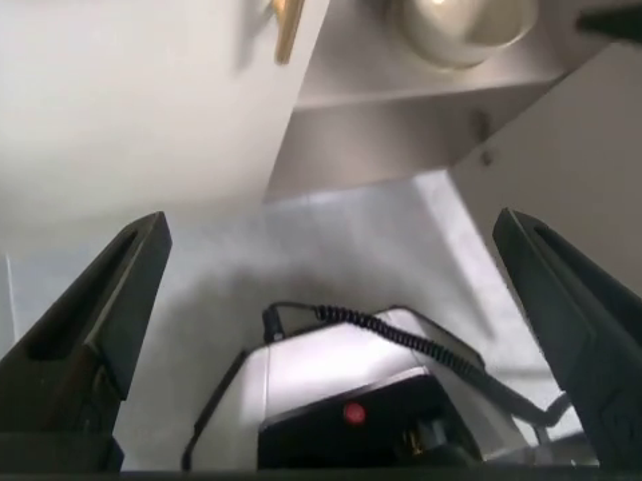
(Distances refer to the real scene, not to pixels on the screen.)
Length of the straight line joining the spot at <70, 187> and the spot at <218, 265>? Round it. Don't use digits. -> Fifteen inches.
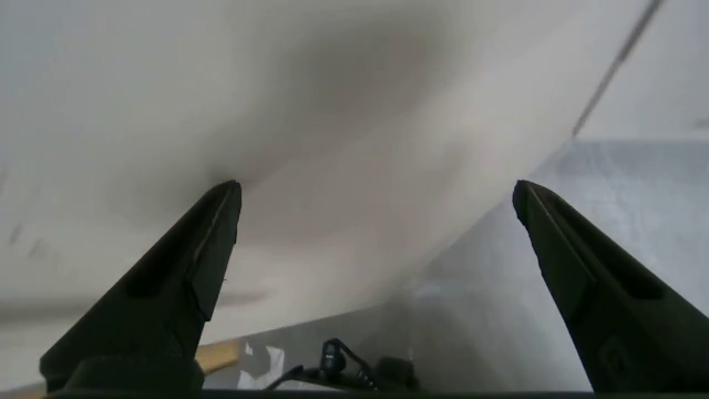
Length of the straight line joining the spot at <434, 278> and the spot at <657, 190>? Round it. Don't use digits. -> Fifteen inches.
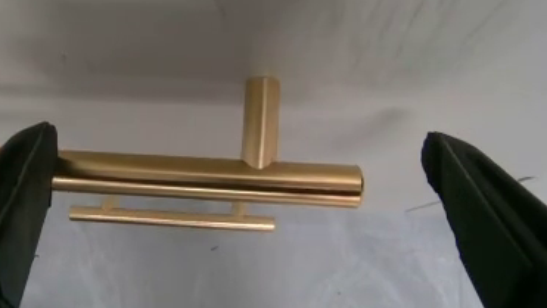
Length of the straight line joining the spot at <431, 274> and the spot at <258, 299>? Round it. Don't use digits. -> Seven inches.
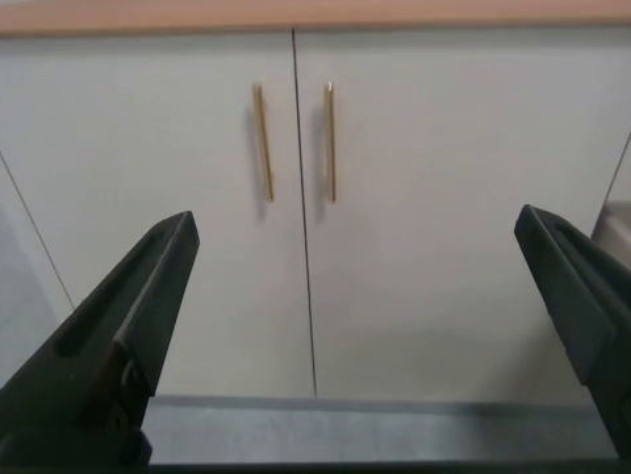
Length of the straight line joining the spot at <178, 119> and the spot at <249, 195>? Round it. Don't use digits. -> Five inches.
